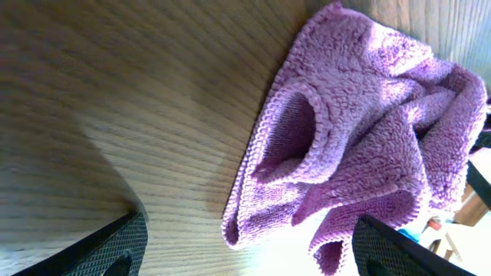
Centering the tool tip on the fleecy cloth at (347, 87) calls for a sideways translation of 4.1cm right.
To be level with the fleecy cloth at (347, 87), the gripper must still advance 2.9cm.
